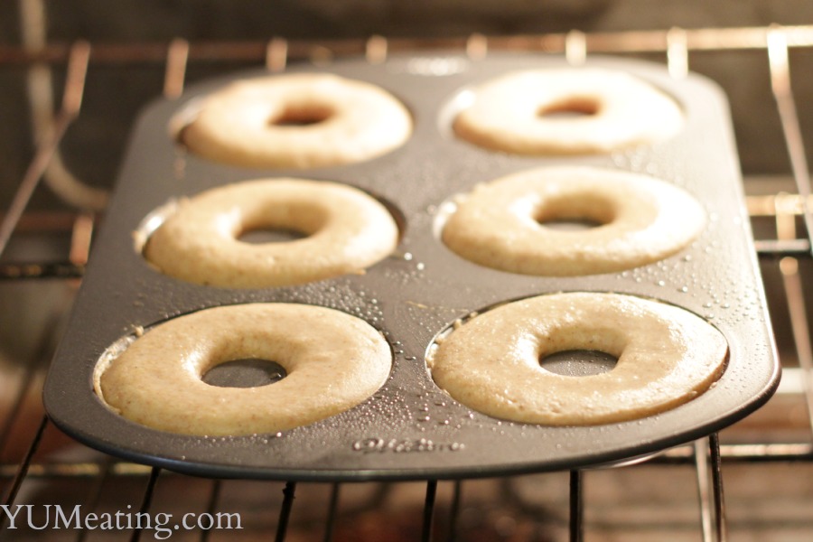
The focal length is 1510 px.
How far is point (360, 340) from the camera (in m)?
0.42
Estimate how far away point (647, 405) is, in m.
0.39
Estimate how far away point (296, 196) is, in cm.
50.4
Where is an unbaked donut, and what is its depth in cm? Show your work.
Pixel: (240, 333)
Edge pixels: (94, 385), (389, 355)
Apparent span = sqrt((389 - 94)**2 + (385 - 355)**2) = 297 px
True span ~ 8.2 cm
Distance = focal length * true span / apparent span = 1510 * 8.2 / 297 = 41.7 cm
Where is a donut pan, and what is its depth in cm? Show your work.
Pixel: (424, 293)
Edge pixels: (66, 336), (754, 260)
Apparent span = sqrt((754 - 66)**2 + (336 - 260)**2) = 692 px
True span ~ 20.3 cm
Distance = focal length * true span / apparent span = 1510 * 20.3 / 692 = 44.3 cm
